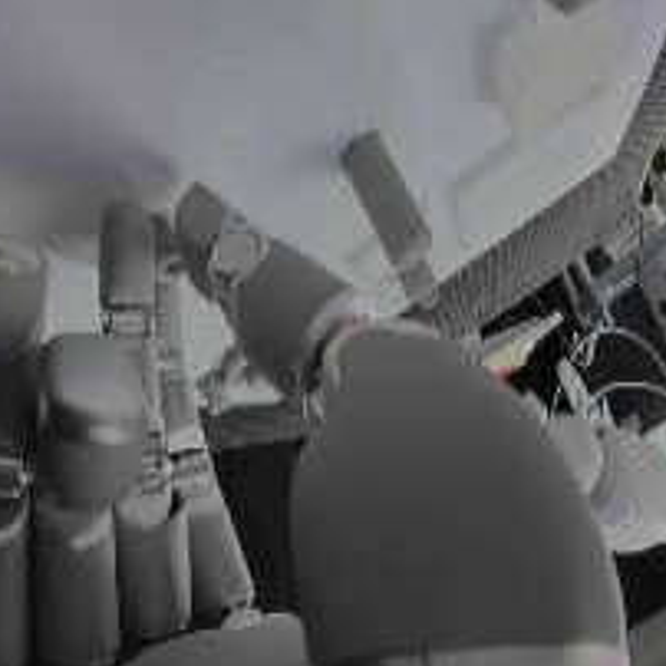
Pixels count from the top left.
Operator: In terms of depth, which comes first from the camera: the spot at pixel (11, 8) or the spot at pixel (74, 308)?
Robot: the spot at pixel (11, 8)
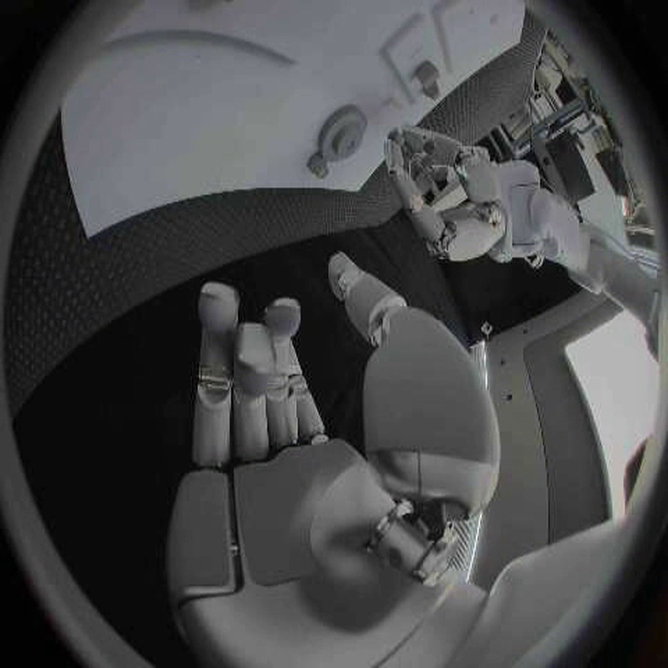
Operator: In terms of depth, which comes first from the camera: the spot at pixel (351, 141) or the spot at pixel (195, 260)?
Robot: the spot at pixel (351, 141)
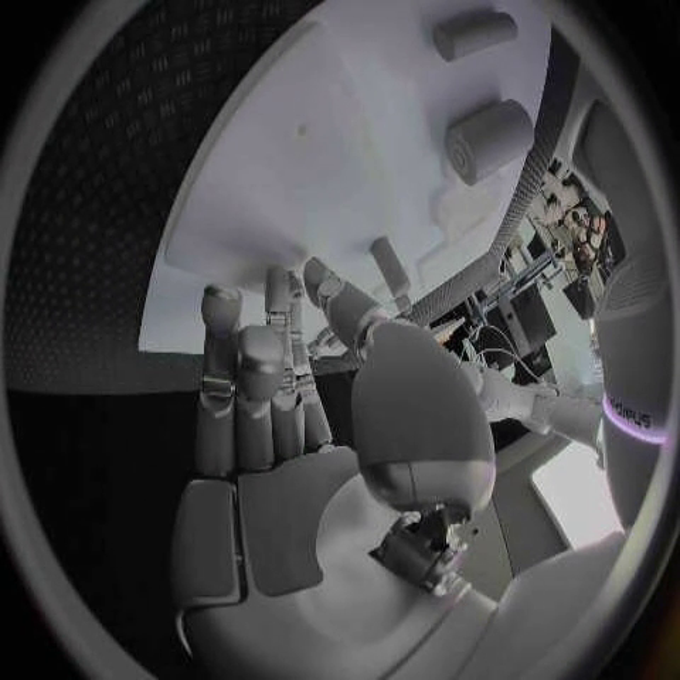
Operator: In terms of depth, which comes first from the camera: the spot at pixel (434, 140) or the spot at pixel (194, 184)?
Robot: the spot at pixel (194, 184)
